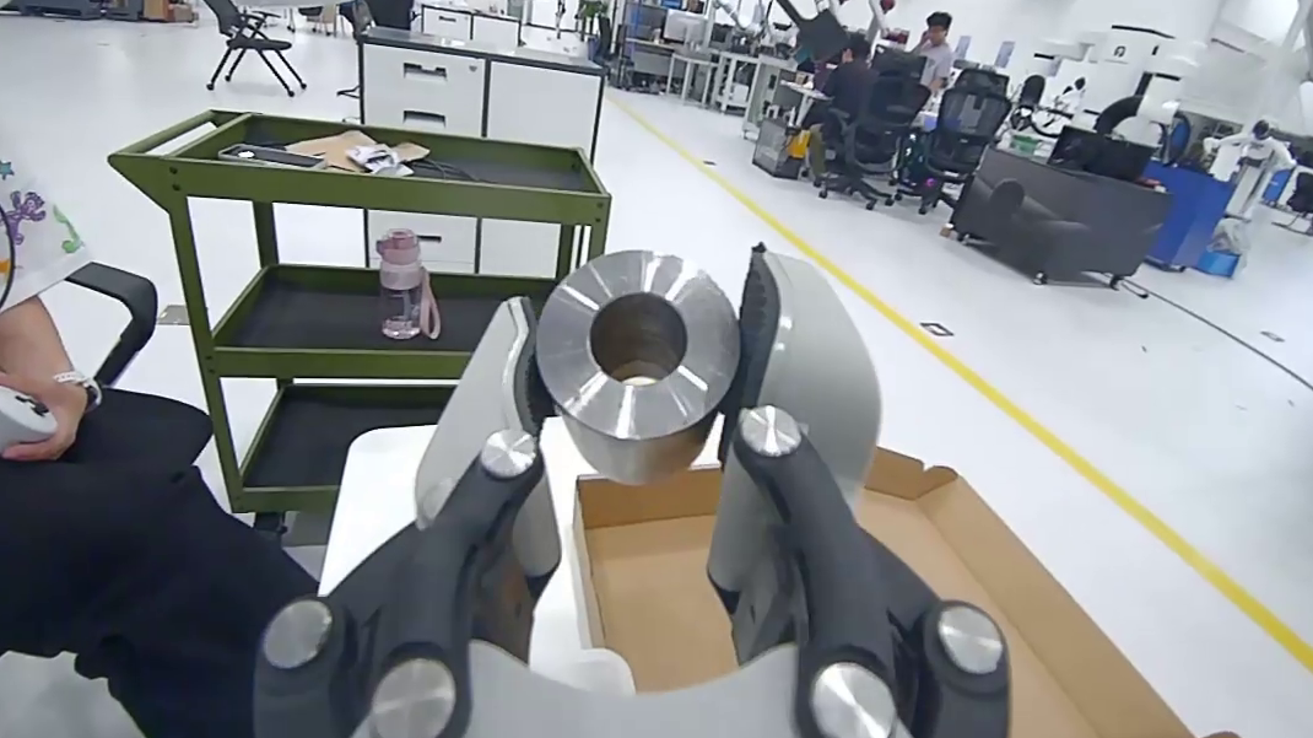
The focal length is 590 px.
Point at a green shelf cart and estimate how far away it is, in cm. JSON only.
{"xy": [301, 319], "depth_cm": 113.3}
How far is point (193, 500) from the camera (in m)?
0.525
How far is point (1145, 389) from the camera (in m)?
2.367
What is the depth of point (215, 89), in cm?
381.0
